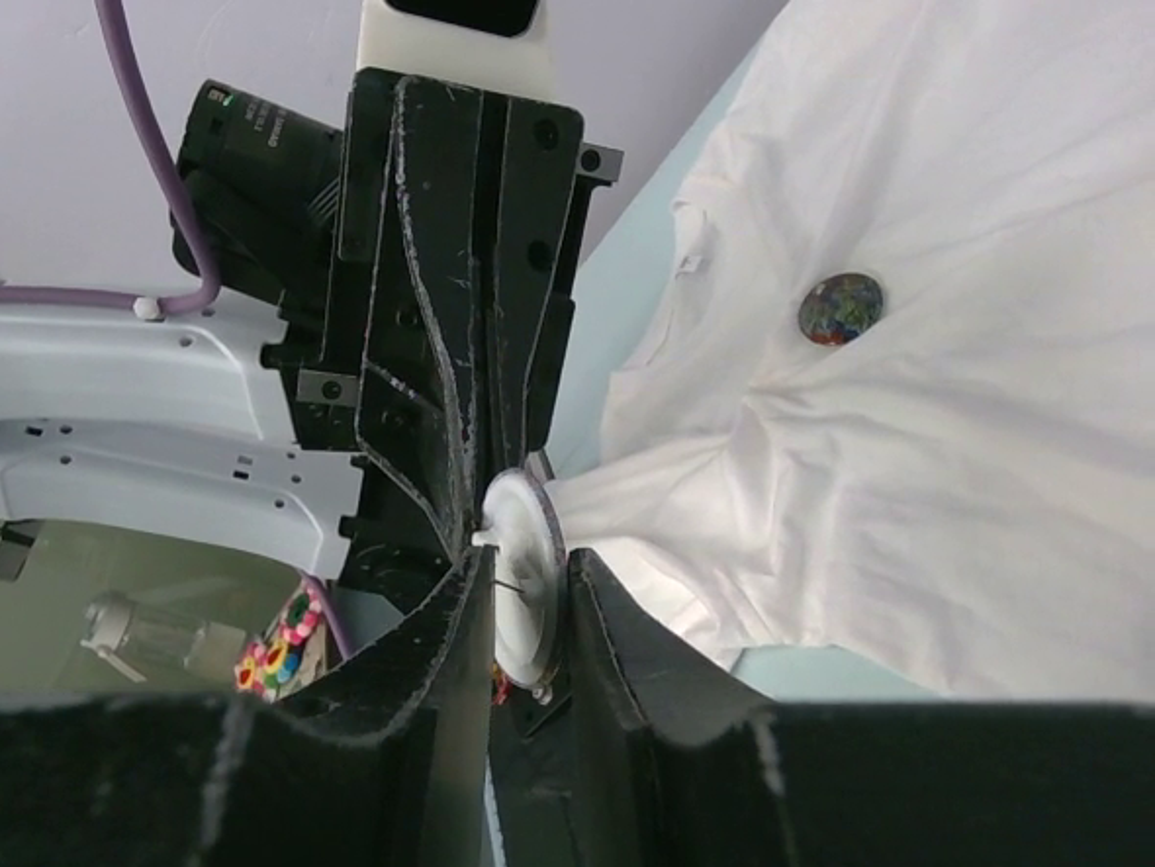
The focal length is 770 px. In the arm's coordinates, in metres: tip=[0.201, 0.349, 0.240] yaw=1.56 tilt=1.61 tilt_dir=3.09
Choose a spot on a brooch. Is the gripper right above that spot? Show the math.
Brooch: pixel (525, 568)
Where the gripper would land: (1029, 802)
Gap right in the image: about -0.001 m
Gap up in the image: about -0.002 m
Image right, in the arm's axes = (cos(yaw), sin(yaw)) = (cos(1.56), sin(1.56)) = (0.011, 1.000)
Image up, in the arm's axes = (-sin(yaw), cos(yaw)) = (-1.000, 0.011)
Move = gap right * image right + gap up * image up = -0.001 * (0.011, 1.000) + (-0.002) * (-1.000, 0.011) = (0.002, -0.001) m
Target = tip + move = (0.201, 0.349) + (0.002, -0.001) = (0.203, 0.348) m
Length of the move = sqrt(0.002^2 + (-0.001)^2) = 0.002 m
Lined up (within 0.02 m)? 0.002 < 0.02, so yes
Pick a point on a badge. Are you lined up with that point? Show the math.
Badge: pixel (842, 308)
Where the gripper would land: (1029, 802)
Gap right in the image: about 0.014 m, after correcting for the viewing angle (in raw pixels, the point is left of the landing spot)
Gap up in the image: about 0.246 m
Image right, in the arm's axes = (cos(yaw), sin(yaw)) = (cos(1.56), sin(1.56)) = (0.011, 1.000)
Image up, in the arm's axes = (-sin(yaw), cos(yaw)) = (-1.000, 0.011)
Move = gap right * image right + gap up * image up = 0.014 * (0.011, 1.000) + 0.246 * (-1.000, 0.011) = (-0.246, 0.017) m
Target = tip + move = (0.201, 0.349) + (-0.246, 0.017) = (-0.045, 0.366) m
Length of the move = sqrt((-0.246)^2 + 0.017^2) = 0.247 m
Lined up (within 0.02 m)? 0.247 >= 0.02, so no
